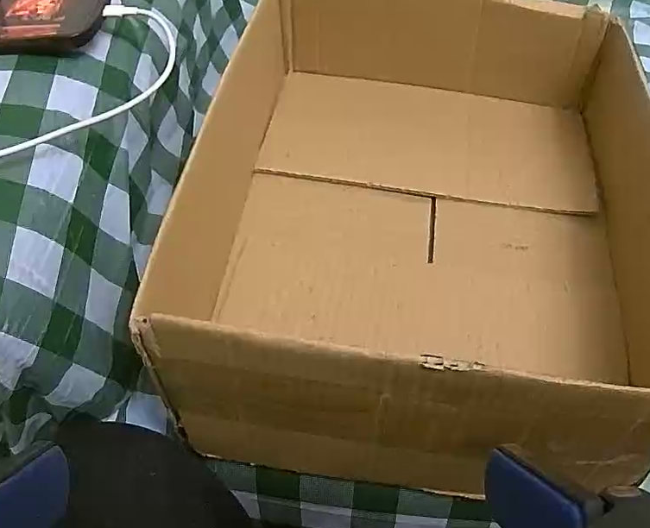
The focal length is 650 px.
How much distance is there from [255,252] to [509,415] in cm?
21.1

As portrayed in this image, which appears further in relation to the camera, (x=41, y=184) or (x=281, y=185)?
(x=281, y=185)

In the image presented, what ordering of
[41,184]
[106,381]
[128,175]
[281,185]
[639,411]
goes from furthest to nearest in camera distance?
1. [281,185]
2. [128,175]
3. [106,381]
4. [41,184]
5. [639,411]

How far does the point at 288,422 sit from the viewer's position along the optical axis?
33.0 centimetres

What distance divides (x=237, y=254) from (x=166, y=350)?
14.6cm

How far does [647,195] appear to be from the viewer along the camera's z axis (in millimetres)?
378

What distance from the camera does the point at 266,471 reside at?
380 millimetres

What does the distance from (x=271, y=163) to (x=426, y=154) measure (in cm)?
12.1

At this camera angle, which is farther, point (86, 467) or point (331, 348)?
point (86, 467)

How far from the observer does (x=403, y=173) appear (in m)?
0.48

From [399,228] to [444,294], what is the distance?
6.1cm

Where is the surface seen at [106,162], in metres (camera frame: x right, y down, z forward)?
(-0.134, -0.064, 0.379)

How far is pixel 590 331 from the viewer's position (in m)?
0.39

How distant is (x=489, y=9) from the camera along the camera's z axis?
47.6 centimetres

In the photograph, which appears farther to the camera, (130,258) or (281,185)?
(281,185)

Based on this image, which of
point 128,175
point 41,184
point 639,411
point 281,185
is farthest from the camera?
point 281,185

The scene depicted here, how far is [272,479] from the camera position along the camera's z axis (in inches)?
15.01

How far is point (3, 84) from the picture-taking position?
349 millimetres

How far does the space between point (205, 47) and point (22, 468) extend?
51.3 centimetres

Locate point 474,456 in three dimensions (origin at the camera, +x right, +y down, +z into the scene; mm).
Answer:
(80, 101, 321)

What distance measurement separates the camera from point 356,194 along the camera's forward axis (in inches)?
18.32

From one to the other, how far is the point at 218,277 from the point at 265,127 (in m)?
0.15

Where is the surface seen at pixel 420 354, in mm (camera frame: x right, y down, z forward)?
(58, 54, 385)
